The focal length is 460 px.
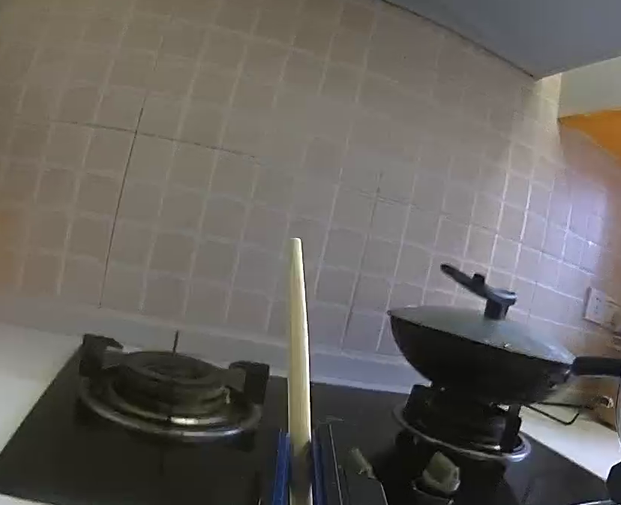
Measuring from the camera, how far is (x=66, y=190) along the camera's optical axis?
0.713m

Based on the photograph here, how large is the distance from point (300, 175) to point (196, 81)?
0.841 feet

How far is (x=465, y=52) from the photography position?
0.922 meters

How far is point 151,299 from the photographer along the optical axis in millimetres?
765

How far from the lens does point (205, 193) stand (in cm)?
78.4

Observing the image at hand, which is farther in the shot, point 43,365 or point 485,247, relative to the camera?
point 485,247

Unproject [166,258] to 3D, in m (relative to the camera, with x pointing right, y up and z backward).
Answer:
(-0.248, -0.006, -0.770)

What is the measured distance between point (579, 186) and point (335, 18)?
71.9 cm

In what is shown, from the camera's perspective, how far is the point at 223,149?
2.592 ft

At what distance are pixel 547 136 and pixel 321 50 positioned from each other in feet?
1.904

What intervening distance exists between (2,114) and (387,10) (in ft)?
2.512

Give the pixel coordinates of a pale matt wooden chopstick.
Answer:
(297,404)

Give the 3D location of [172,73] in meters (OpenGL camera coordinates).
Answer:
(-0.241, 0.327, -0.757)

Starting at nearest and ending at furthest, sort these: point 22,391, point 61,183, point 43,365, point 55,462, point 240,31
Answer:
point 55,462 → point 22,391 → point 43,365 → point 61,183 → point 240,31

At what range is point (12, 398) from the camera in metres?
0.400

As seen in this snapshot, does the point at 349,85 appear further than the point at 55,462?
Yes

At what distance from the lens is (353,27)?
0.849 meters

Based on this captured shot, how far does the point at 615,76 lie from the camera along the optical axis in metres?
0.839
